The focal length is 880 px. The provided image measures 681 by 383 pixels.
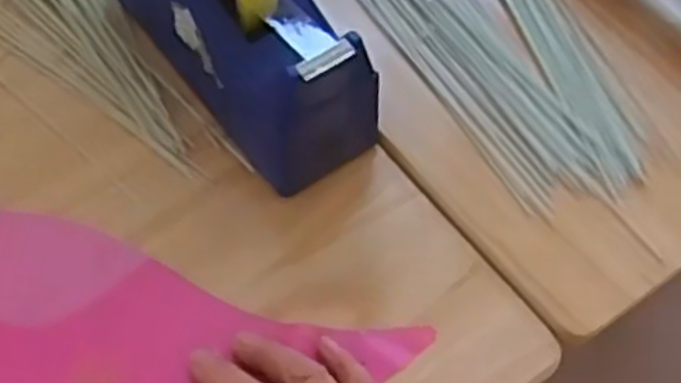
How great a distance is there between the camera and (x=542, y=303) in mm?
473

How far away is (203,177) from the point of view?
1.680ft

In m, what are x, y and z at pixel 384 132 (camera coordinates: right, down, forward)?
(0.025, -0.035, 0.522)

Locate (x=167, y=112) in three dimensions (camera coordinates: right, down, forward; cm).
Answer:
(-10.6, -4.8, 52.7)

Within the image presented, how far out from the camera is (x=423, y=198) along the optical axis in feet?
1.668

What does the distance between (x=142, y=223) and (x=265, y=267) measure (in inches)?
3.03

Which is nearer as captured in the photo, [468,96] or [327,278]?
[327,278]

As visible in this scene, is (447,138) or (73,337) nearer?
(73,337)

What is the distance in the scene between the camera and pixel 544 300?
1.556 ft

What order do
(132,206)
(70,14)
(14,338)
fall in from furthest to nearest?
1. (70,14)
2. (132,206)
3. (14,338)

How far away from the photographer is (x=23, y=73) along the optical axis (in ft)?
1.780

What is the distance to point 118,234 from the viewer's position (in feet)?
1.625

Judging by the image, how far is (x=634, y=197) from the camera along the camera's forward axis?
0.507 metres

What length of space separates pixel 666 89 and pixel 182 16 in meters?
0.289

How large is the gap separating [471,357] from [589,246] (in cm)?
9.1

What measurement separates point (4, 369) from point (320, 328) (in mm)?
169

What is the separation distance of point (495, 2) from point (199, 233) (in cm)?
23.9

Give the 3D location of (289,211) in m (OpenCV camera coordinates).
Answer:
(-0.030, 0.011, 0.504)

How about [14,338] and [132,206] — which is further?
[132,206]

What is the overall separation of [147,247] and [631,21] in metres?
0.337

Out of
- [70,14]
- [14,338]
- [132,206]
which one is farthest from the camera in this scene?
[70,14]

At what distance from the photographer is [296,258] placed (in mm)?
492

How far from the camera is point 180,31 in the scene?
494 mm
